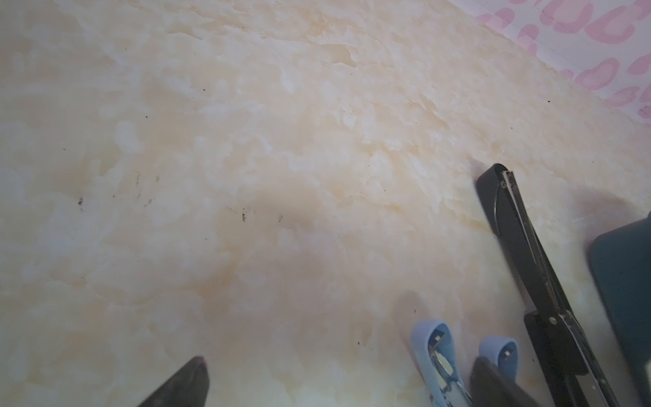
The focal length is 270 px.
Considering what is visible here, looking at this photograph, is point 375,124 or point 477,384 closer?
point 477,384

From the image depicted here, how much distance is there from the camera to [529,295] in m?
0.243

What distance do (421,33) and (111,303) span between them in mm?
422

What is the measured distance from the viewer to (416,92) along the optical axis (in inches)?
12.59

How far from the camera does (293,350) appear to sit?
17.8 cm

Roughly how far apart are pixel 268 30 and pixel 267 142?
12.4 centimetres

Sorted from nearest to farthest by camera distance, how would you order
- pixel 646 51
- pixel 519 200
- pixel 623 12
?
pixel 519 200, pixel 623 12, pixel 646 51

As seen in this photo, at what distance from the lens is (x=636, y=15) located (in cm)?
41.6

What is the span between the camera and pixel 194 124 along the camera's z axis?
0.716ft

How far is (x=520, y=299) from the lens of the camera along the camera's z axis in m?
0.253

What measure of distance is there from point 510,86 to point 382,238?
333 millimetres

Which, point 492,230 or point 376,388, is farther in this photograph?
point 492,230

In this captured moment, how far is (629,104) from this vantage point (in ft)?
1.702

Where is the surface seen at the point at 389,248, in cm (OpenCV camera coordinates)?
(5.4, 3.6, 22.9)

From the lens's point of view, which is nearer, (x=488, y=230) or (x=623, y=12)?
(x=488, y=230)

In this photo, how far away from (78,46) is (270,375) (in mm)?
259

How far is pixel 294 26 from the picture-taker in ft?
0.971

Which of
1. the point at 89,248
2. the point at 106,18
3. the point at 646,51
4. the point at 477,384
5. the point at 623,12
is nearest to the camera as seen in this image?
the point at 477,384

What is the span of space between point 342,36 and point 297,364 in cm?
30.8

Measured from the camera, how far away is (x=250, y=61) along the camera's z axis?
25.9 cm

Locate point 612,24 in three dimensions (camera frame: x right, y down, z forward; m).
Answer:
(0.461, -0.267, 0.432)

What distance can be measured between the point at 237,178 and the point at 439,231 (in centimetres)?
18.4

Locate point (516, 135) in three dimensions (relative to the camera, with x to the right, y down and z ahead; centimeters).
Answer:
(25.2, -8.4, 35.3)
